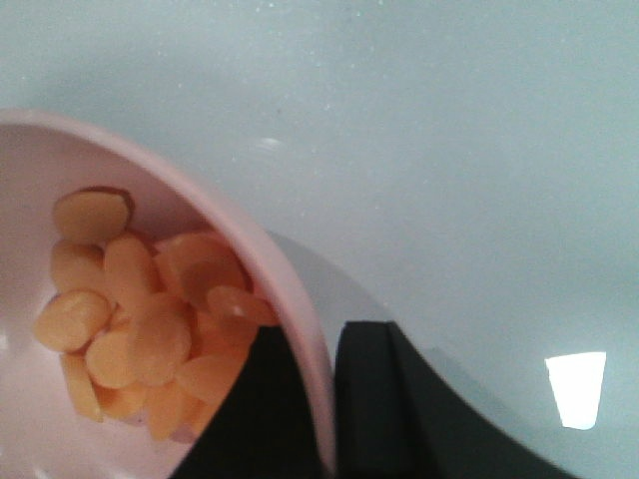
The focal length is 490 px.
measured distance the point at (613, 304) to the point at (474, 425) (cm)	8.3
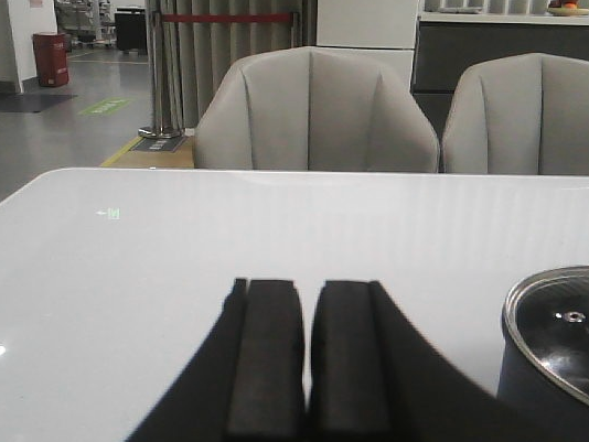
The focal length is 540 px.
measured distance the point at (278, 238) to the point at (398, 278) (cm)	15.6
